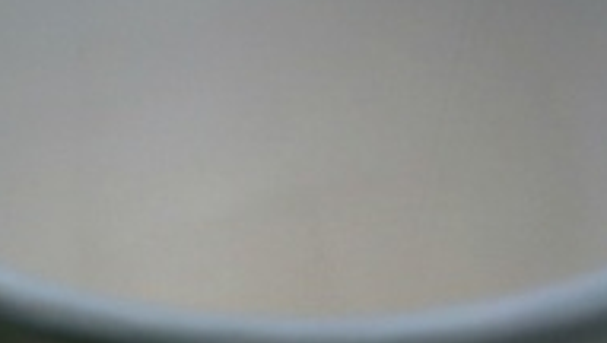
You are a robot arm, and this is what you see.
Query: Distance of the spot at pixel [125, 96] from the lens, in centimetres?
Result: approximately 10.2 cm
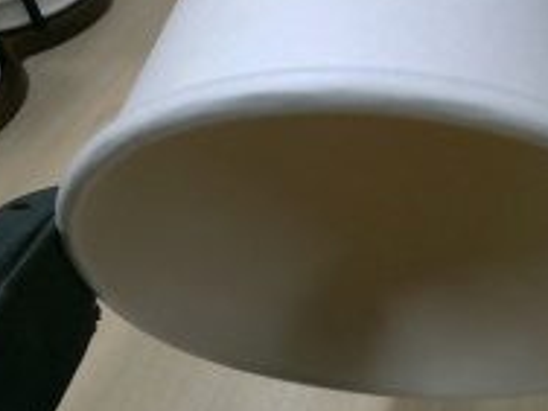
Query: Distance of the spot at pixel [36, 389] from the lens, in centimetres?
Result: approximately 8.1 cm
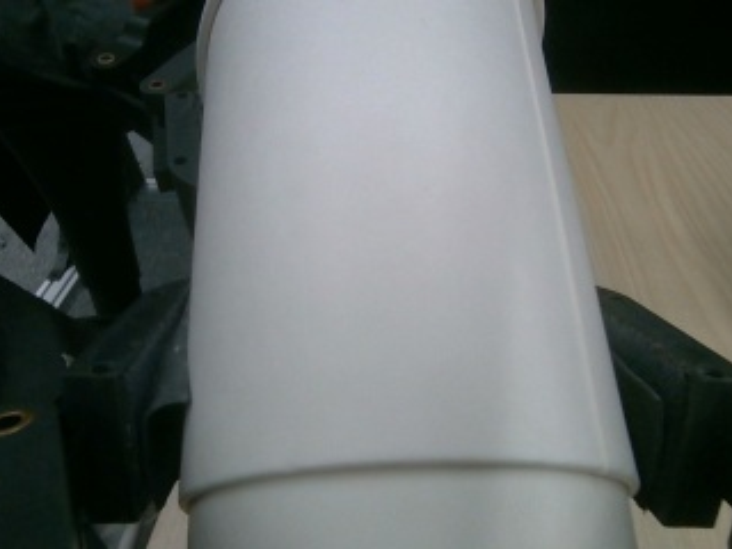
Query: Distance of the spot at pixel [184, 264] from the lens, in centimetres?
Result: approximately 126.0 cm
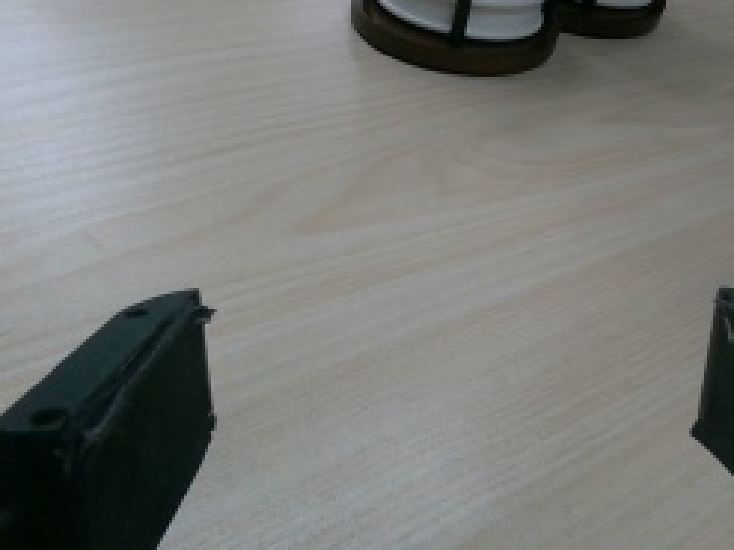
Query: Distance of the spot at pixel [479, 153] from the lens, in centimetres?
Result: approximately 25.4 cm
